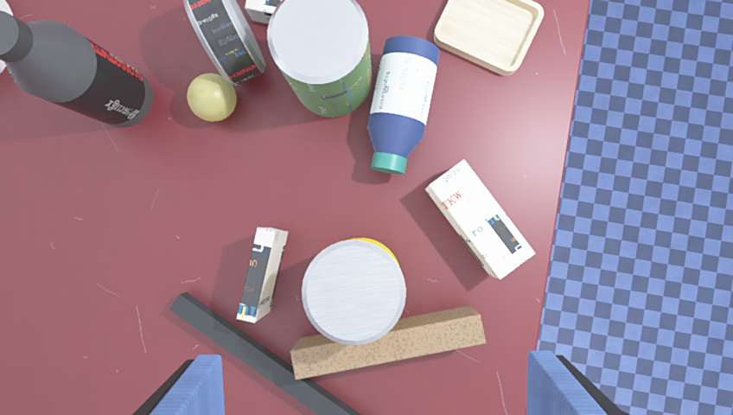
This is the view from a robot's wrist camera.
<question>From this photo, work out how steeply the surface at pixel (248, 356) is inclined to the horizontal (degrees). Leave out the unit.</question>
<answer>0</answer>
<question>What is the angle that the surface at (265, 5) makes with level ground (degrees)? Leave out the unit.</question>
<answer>0</answer>
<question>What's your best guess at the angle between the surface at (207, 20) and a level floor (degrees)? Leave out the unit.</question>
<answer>8</answer>
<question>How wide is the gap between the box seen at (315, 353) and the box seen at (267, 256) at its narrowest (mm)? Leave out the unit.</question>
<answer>37</answer>
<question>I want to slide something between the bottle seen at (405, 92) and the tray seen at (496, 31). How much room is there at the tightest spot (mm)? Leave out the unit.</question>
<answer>16</answer>
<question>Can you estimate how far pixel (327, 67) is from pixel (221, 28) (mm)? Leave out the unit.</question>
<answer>101</answer>
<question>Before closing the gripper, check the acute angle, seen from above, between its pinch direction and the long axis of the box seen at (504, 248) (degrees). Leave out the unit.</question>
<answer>55</answer>
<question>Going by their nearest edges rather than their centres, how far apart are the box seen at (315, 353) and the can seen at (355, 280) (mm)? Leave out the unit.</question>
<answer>7</answer>
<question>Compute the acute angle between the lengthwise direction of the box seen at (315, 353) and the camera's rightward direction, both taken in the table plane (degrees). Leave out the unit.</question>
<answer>11</answer>
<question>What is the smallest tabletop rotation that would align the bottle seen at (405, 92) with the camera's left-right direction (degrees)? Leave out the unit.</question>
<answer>79</answer>
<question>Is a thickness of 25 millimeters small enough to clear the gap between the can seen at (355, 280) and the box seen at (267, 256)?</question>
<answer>yep</answer>
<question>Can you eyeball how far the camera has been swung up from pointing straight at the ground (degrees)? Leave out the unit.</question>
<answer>4</answer>
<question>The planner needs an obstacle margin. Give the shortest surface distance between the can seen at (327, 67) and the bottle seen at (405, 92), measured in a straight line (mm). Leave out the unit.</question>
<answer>6</answer>
